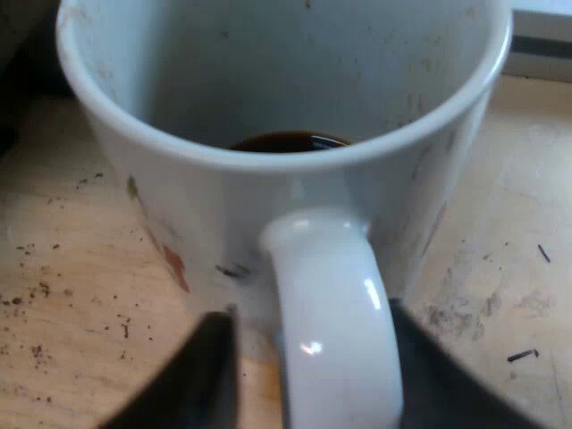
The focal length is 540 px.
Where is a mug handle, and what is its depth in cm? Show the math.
Pixel: (335, 304)
Opposite edges: (282, 328), (390, 314)
Apparent size = sqrt((390 - 282)**2 + (328 - 314)**2) = 109 px
Actual size ~ 1.7 cm
Distance = focal length * actual size / apparent size = 540 * 1.7 / 109 = 8.4 cm
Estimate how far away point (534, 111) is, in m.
0.217
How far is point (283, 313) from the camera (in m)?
0.088
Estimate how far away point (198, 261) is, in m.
0.114
